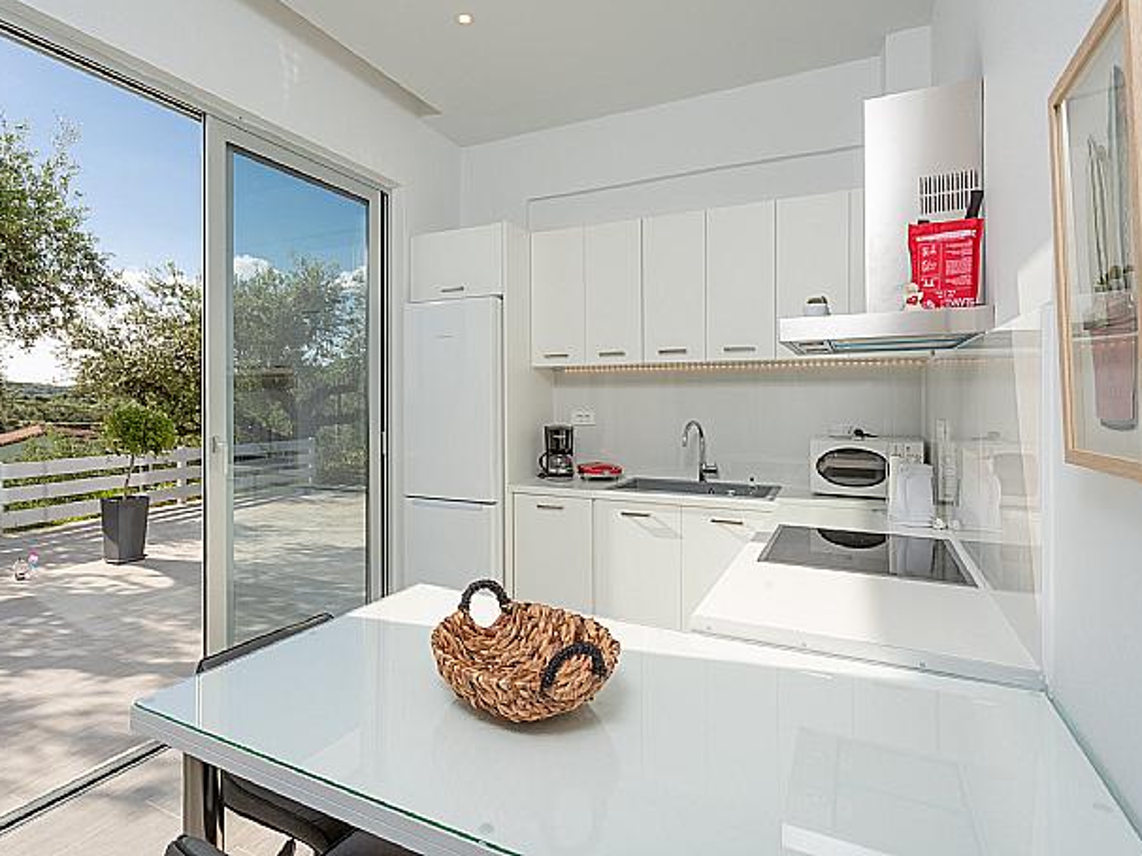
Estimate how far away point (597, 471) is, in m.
3.863
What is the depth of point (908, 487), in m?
2.600
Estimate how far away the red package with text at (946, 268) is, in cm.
186.2
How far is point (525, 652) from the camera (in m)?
1.040
